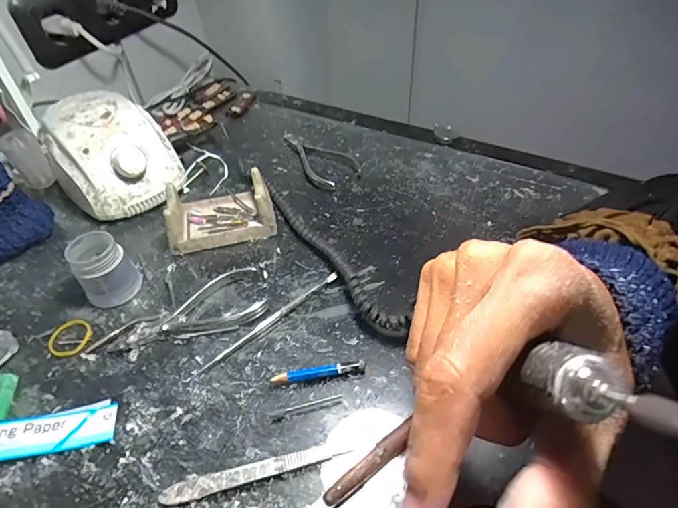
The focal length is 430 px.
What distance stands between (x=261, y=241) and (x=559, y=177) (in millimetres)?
319

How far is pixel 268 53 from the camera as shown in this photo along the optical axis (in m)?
0.638

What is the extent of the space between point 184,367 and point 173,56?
53.8 centimetres

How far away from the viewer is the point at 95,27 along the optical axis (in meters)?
0.530

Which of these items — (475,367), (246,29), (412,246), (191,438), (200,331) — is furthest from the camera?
(246,29)

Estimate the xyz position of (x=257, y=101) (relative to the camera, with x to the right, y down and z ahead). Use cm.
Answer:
(-11.7, -21.8, 61.1)

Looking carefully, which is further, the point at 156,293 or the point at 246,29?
the point at 246,29

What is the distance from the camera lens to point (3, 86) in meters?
0.424

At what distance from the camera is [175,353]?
0.324 meters

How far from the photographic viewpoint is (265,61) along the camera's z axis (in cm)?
65.0

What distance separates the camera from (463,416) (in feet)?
0.357

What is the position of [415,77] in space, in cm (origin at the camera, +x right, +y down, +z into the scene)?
(13.8, -31.9, 77.2)

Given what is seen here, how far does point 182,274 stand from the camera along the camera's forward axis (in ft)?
1.245

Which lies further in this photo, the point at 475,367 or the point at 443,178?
the point at 443,178

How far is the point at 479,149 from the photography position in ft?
1.632

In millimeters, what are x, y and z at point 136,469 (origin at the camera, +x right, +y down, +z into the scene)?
(-126, 134, 266)

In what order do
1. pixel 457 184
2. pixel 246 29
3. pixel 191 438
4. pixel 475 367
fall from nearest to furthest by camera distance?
pixel 475 367, pixel 191 438, pixel 457 184, pixel 246 29

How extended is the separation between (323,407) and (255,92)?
1.634 feet

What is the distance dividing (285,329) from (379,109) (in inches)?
27.02

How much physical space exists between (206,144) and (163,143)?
8.7cm

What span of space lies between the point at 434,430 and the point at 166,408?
9.43 inches

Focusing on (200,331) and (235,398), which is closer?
(235,398)

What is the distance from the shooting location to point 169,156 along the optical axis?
0.442m
